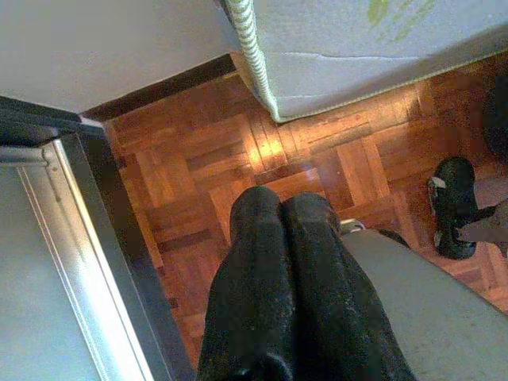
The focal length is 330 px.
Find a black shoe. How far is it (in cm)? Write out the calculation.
Position in the image: (452, 182)
Endpoints: (449, 158), (458, 258)
Apparent size = sqrt((458 - 449)**2 + (258 - 158)**2) = 100 px
Actual size ~ 19.7 cm
Depth = focal length * actual size / apparent size = 330 * 19.7 / 100 = 65.0 cm
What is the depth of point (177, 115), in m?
0.673
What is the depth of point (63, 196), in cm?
60.5
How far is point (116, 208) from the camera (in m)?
0.646
